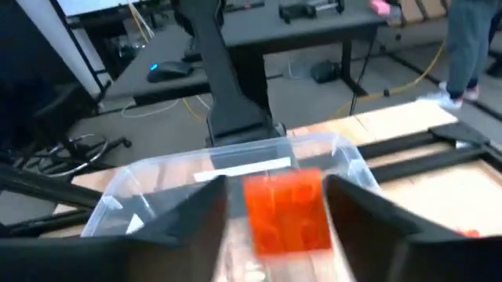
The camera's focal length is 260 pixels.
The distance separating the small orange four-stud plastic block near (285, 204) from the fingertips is 1.4 centimetres.
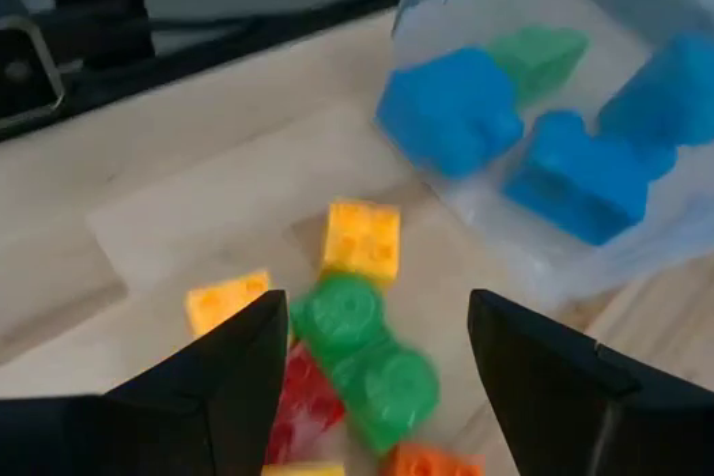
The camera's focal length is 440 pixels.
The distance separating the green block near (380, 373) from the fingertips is 5.3 centimetres.
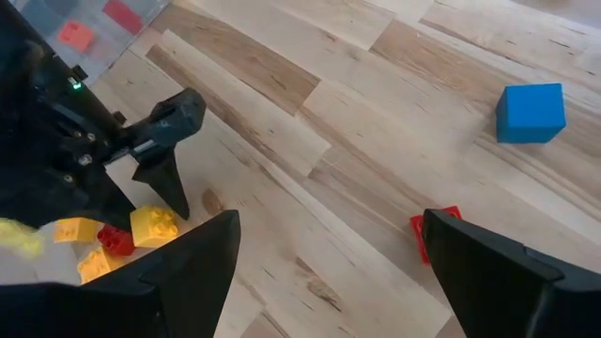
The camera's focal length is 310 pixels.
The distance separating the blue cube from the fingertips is 16.0 centimetres.
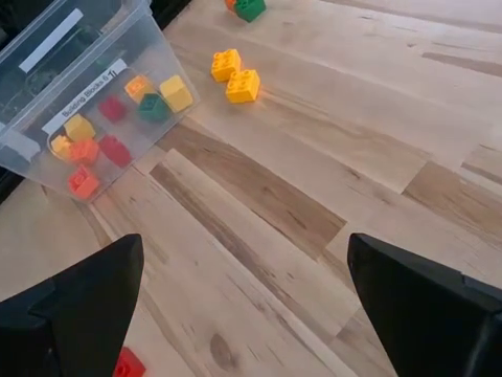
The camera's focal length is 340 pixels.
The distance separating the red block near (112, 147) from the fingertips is 33.8 centimetres.
